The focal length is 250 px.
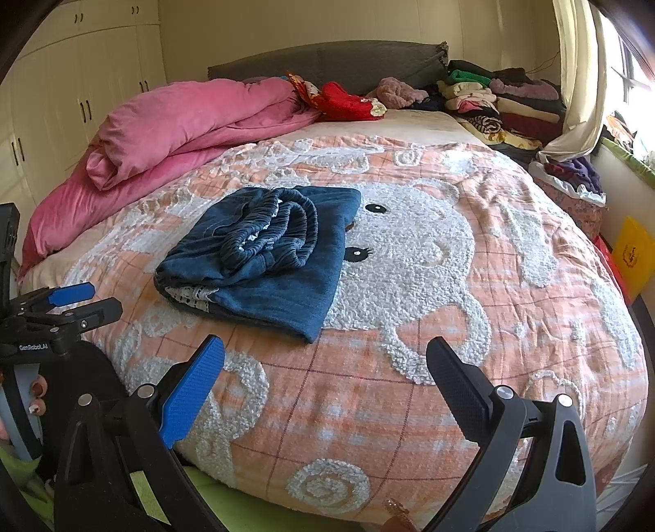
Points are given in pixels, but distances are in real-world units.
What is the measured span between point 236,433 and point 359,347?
0.123m

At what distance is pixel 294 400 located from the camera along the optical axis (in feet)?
0.560

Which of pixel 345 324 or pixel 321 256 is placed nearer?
pixel 345 324

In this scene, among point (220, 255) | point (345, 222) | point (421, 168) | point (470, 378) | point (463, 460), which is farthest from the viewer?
point (421, 168)

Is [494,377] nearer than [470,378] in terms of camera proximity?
No

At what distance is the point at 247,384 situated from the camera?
0.182 meters

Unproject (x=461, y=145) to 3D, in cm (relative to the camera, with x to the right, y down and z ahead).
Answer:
(39.4, -35.6, 58.1)

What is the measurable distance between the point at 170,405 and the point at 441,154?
633 millimetres

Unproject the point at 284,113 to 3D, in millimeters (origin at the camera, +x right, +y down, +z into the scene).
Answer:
(-182, -702, 965)

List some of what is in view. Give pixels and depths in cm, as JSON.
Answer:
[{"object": "grey headboard", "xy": [328, 61], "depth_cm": 153.2}]

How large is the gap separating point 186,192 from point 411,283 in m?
0.454

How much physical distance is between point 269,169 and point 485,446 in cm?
51.7

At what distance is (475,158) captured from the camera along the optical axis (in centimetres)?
52.7

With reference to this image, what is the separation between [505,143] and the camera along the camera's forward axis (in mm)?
1123

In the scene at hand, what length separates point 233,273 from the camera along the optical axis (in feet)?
0.717

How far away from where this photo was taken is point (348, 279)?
0.799 ft

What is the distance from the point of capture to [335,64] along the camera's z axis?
5.017 feet

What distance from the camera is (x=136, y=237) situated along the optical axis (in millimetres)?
367
